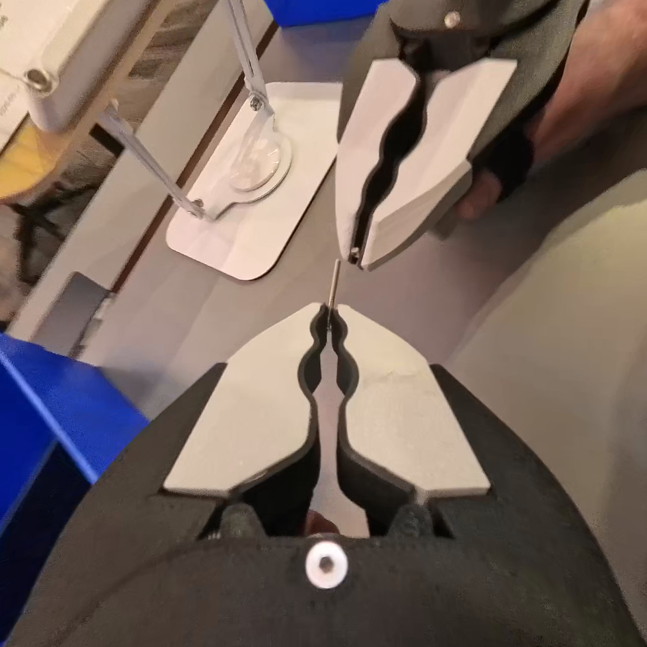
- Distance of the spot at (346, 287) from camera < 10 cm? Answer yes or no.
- No.
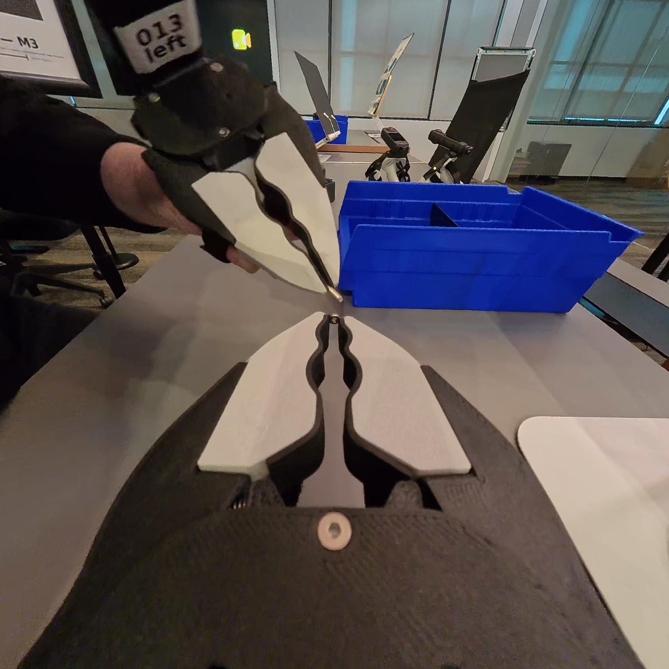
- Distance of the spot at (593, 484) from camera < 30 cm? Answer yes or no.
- Yes.
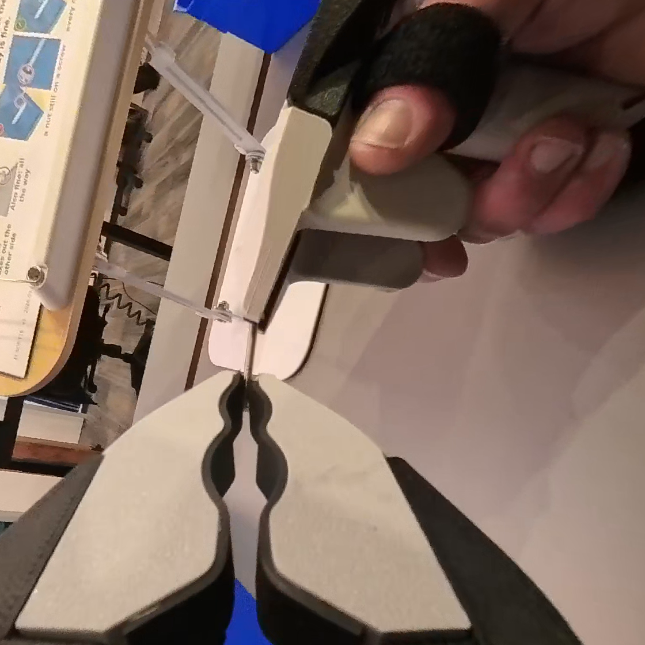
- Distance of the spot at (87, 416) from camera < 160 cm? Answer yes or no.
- No.
